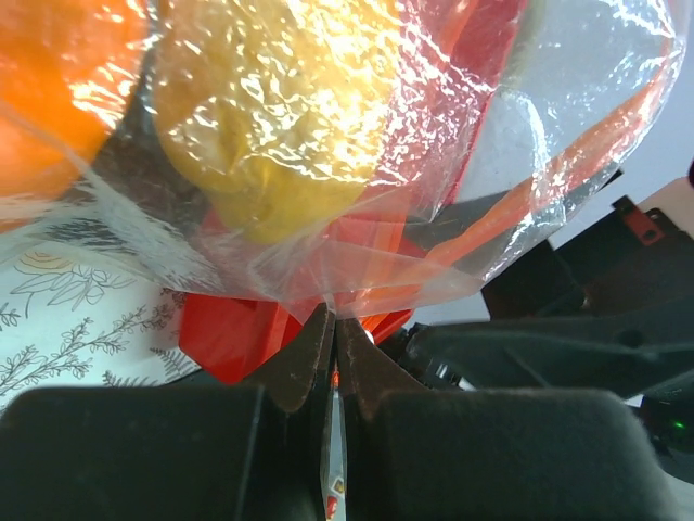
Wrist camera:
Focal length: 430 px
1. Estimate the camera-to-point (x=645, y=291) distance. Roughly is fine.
193 mm
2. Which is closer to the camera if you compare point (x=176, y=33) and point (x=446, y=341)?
point (x=176, y=33)
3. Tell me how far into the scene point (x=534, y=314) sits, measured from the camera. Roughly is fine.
228 mm
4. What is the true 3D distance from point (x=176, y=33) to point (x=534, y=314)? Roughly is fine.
216 mm
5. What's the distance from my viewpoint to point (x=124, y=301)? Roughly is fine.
223 mm
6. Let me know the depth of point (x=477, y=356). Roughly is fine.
177 mm
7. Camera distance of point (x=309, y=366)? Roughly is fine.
89 mm
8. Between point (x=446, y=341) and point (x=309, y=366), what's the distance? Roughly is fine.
97 mm
